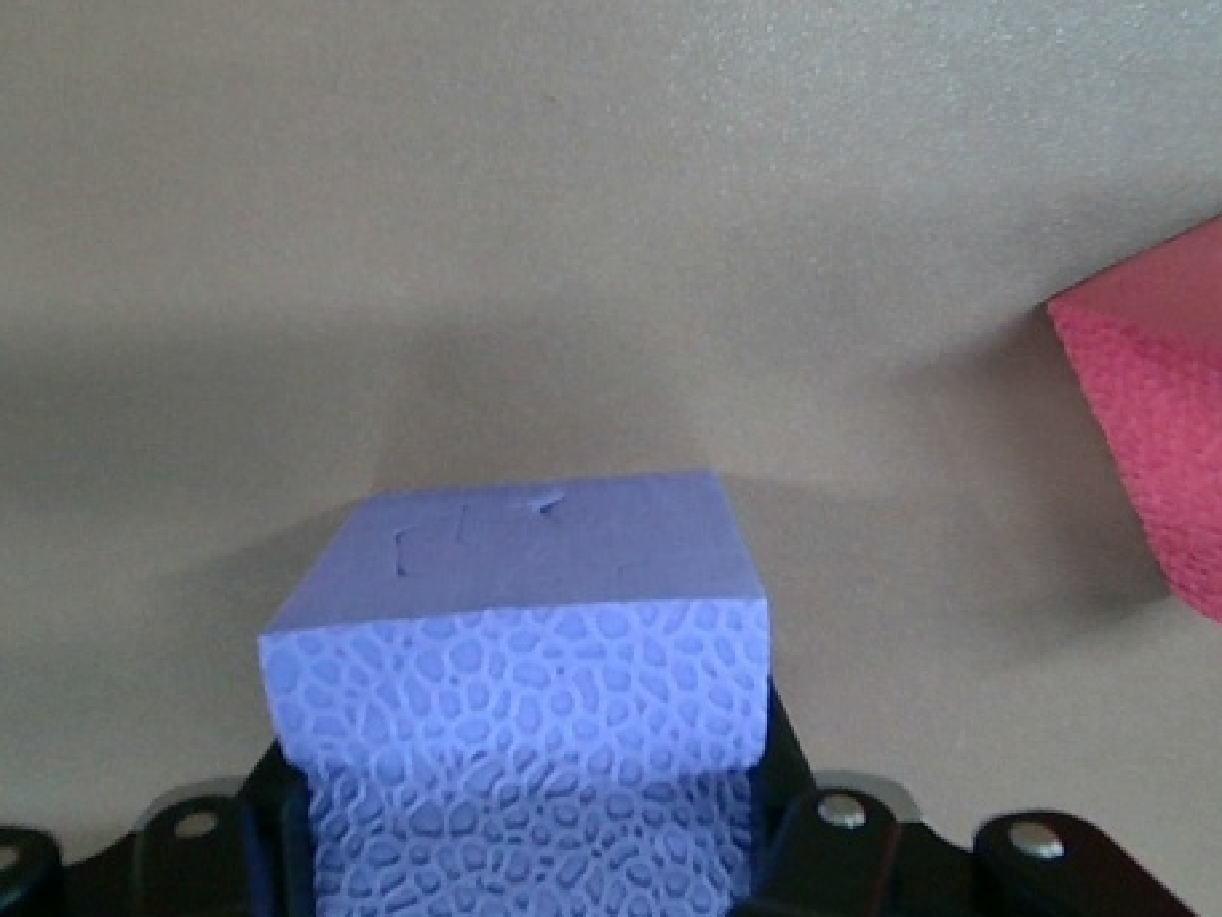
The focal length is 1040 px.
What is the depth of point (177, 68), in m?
0.17
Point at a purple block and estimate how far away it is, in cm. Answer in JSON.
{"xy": [514, 677], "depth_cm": 12.0}
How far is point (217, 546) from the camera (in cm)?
17.9
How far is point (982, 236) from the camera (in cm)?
17.5
